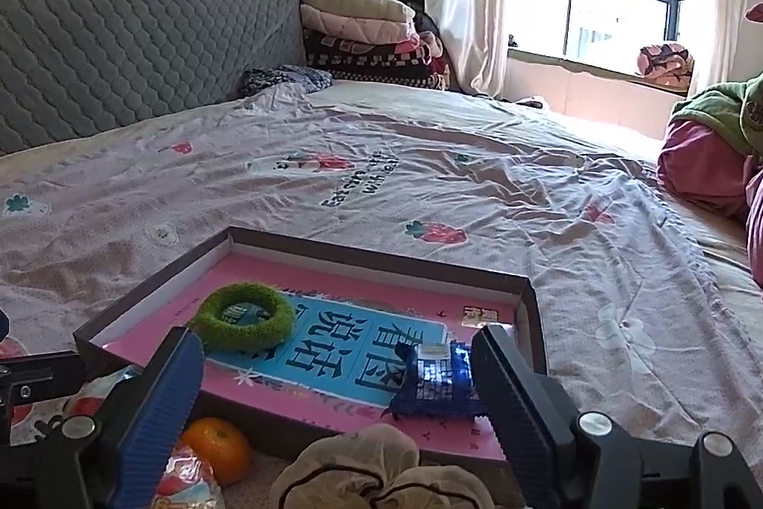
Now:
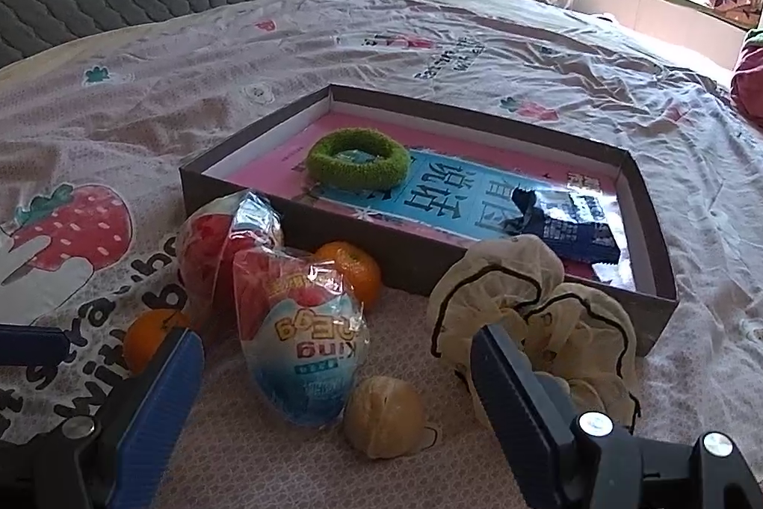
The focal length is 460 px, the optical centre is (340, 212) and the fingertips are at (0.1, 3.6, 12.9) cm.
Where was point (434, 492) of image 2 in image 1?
out of view
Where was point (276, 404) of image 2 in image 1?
out of view
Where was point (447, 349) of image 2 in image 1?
out of view
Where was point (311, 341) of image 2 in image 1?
out of view
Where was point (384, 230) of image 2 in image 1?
[252, 407]
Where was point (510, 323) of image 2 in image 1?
[353, 508]
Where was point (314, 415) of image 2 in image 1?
out of view
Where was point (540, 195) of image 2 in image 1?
[420, 350]
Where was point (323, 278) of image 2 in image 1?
[180, 468]
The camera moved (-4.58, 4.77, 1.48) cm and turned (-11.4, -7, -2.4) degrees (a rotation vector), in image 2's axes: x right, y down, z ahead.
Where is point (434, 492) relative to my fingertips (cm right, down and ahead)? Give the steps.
Same point in image 1: out of view, so can't triangulate
Estimated depth: about 15.1 cm
Right of the camera: about 3.6 cm
Down from the camera: about 10.8 cm
Offset = (right, down, depth) - fingertips = (3.6, 10.8, 15.1) - (0.1, 3.6, 12.9) = (3.5, 7.2, 2.2) cm
Would the fingertips close on that exact spot? no
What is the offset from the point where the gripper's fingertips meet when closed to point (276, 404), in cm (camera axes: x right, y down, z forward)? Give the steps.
Same point in image 1: out of view, so can't triangulate
Estimated depth: about 16.7 cm
Right of the camera: about -2.5 cm
Down from the camera: about 7.5 cm
Offset = (right, down, depth) - fingertips = (-2.5, 7.5, 16.7) - (0.1, 3.6, 12.9) = (-2.6, 3.9, 3.8) cm
Would the fingertips close on that exact spot? no
